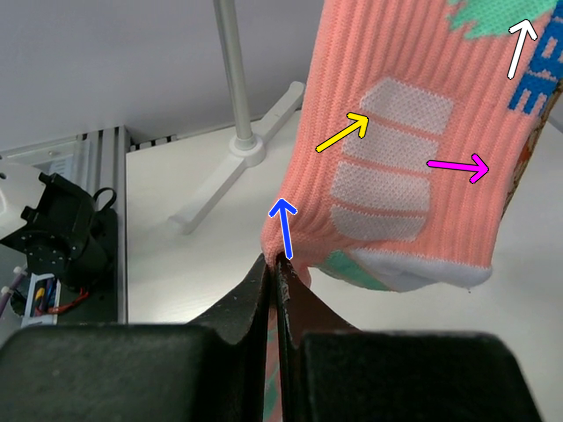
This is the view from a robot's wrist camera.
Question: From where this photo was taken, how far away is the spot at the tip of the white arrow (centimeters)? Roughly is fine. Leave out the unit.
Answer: 12

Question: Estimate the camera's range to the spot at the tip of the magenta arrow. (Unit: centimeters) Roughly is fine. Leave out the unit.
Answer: 13

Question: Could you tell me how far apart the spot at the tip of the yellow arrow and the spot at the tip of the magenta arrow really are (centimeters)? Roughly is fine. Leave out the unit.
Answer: 6

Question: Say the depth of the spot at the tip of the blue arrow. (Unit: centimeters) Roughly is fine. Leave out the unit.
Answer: 12

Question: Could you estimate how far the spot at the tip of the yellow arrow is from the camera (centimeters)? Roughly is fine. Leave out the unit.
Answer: 12

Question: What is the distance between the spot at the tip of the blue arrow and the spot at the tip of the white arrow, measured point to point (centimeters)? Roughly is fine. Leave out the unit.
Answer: 10

